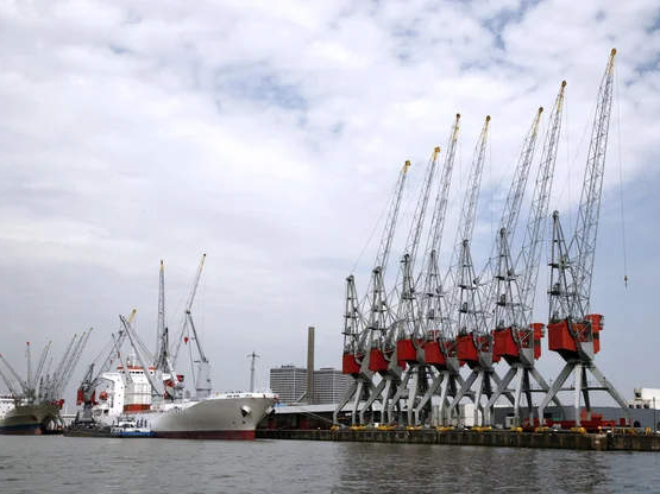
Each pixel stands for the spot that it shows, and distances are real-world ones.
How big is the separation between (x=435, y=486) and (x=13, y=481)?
28385 mm

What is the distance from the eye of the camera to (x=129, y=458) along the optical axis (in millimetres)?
73001

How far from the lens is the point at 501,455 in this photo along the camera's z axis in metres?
79.8

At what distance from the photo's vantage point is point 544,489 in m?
46.9

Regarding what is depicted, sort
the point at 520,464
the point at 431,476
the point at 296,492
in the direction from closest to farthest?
1. the point at 296,492
2. the point at 431,476
3. the point at 520,464

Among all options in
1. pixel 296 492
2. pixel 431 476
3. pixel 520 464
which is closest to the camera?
pixel 296 492

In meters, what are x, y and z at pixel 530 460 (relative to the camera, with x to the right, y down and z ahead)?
(19.62, 20.78, 72.41)

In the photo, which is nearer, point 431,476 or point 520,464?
point 431,476

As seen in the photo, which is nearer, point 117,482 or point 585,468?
point 117,482

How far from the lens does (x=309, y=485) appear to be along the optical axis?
49.8 meters

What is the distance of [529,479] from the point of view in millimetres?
53777

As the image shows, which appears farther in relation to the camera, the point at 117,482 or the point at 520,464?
the point at 520,464

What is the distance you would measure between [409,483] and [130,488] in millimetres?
18141

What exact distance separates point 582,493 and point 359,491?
13558mm

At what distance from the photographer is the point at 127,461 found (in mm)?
69755

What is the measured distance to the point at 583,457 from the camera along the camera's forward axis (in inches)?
2981

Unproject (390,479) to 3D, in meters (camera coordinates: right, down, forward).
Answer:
(4.33, 16.54, 52.86)

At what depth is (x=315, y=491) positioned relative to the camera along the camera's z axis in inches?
1819

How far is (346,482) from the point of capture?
167 feet

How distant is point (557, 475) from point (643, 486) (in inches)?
301

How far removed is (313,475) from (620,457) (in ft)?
121

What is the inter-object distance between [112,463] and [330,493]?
98.1 feet

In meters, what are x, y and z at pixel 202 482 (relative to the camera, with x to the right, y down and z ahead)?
(-8.71, 16.10, 50.58)
